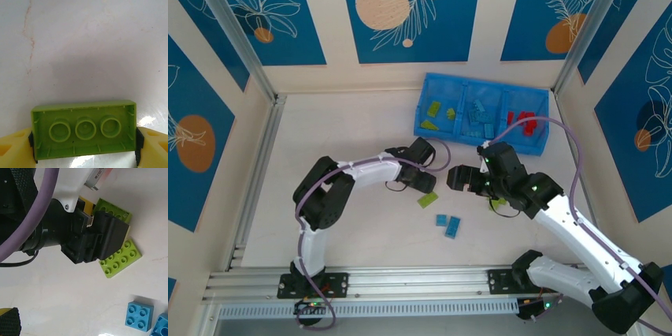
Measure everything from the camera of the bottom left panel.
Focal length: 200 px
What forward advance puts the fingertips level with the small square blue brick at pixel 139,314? 129 millimetres or so.
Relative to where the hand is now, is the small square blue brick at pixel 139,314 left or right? Right for the small square blue brick at pixel 139,314.
